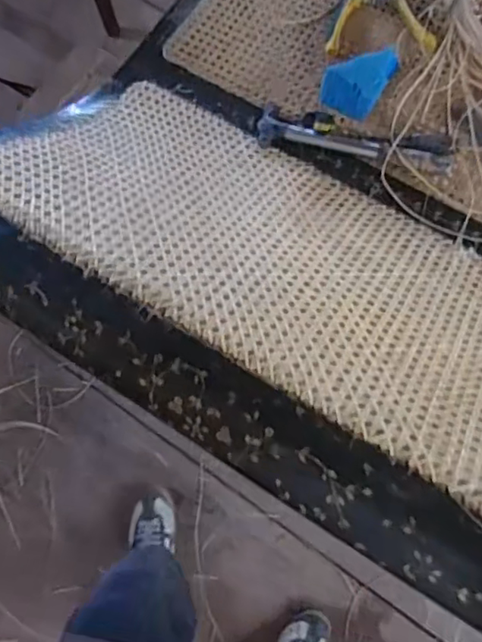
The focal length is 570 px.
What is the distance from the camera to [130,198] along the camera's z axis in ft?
1.960

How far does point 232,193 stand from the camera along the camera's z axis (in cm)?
63.6

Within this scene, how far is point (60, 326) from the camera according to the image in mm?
525

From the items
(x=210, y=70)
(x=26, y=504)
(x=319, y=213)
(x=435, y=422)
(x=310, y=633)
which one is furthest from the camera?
(x=26, y=504)

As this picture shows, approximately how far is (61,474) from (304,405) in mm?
1044

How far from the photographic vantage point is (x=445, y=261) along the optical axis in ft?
2.072

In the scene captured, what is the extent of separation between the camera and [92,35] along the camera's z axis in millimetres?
1829

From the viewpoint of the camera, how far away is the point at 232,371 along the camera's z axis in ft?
1.606

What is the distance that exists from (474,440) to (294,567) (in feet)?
2.918

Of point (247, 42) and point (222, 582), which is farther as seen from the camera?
point (222, 582)

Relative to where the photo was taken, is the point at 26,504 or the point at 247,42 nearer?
the point at 247,42

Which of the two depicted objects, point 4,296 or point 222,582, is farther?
point 222,582

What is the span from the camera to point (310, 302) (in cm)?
55.0

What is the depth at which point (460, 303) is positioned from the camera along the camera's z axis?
0.595 meters

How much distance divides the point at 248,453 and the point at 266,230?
241mm

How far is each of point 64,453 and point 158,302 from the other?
38.51 inches

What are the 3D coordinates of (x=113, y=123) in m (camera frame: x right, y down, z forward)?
(-0.155, -0.243, 0.696)

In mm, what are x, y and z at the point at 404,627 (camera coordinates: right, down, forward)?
(338, 629, 1195)

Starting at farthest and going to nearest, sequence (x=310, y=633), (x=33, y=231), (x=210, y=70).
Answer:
(x=310, y=633)
(x=210, y=70)
(x=33, y=231)

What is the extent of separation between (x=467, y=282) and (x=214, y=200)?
11.50 inches

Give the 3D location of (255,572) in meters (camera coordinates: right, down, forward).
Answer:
(0.034, 0.543, 1.264)

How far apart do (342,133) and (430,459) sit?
0.416 meters

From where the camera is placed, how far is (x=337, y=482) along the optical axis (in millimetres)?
463
